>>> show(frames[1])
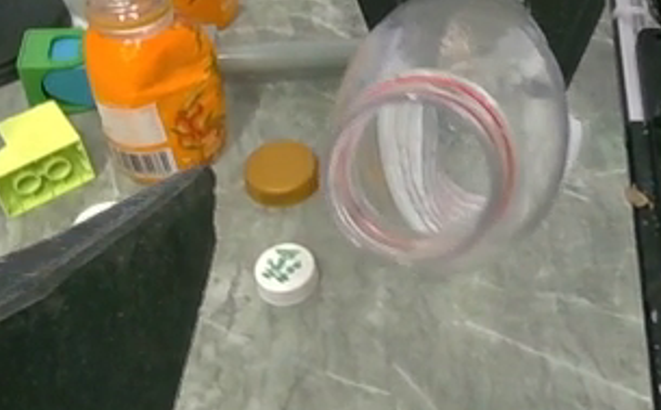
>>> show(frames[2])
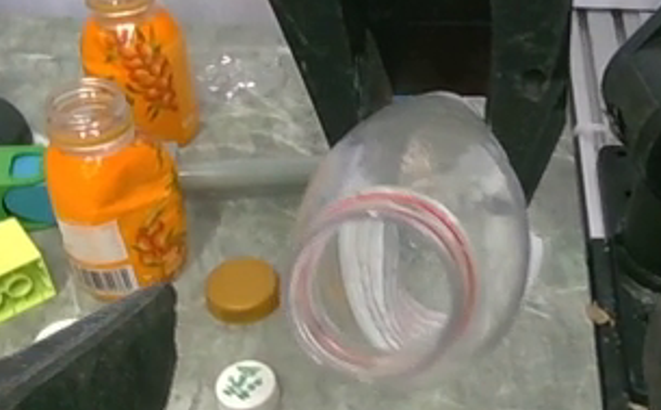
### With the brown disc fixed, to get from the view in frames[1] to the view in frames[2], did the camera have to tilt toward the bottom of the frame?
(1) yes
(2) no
(2)

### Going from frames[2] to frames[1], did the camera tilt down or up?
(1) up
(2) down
(2)

